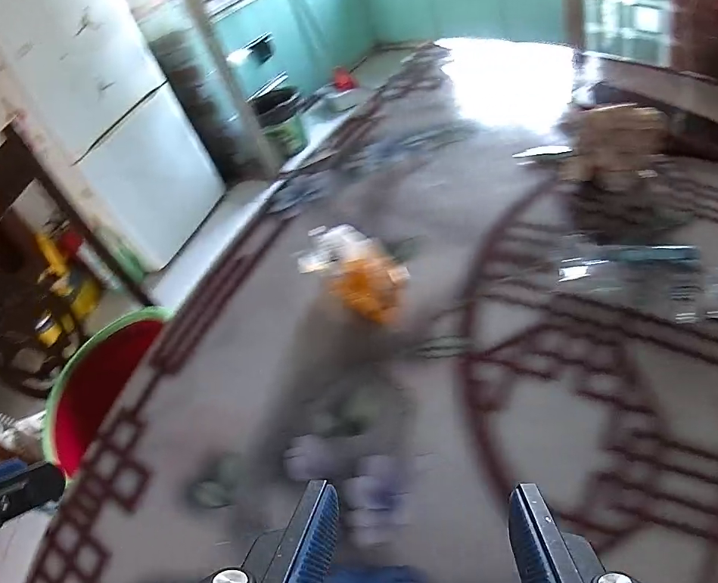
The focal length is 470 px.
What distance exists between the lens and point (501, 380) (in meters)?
0.265

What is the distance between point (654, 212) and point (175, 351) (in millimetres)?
406

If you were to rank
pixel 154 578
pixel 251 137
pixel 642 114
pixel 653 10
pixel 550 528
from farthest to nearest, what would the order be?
pixel 251 137, pixel 653 10, pixel 642 114, pixel 154 578, pixel 550 528

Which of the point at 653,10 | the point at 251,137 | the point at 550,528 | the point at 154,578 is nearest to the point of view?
the point at 550,528

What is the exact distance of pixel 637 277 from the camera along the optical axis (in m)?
0.269

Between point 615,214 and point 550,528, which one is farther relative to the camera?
point 615,214

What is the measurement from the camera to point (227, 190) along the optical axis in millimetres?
2058

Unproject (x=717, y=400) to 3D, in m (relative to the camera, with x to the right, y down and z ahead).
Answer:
(0.210, 0.056, 0.210)

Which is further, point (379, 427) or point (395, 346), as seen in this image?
point (395, 346)

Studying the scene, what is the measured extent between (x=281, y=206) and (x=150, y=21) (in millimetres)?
1714

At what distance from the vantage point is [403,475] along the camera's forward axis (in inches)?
9.63

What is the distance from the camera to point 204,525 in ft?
0.854

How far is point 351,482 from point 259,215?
0.289 m

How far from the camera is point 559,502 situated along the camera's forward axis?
0.207 meters

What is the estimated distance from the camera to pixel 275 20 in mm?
1974

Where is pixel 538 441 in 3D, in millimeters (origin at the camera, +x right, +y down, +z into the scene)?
(98, 81, 233)

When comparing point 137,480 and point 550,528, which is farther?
point 137,480

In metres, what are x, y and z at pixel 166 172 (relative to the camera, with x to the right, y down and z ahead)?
(-0.776, -0.497, 1.729)

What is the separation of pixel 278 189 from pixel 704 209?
401 mm

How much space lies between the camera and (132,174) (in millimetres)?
1599

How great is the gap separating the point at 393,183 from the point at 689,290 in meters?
0.267

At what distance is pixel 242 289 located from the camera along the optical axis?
38.9cm

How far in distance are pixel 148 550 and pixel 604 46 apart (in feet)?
4.161
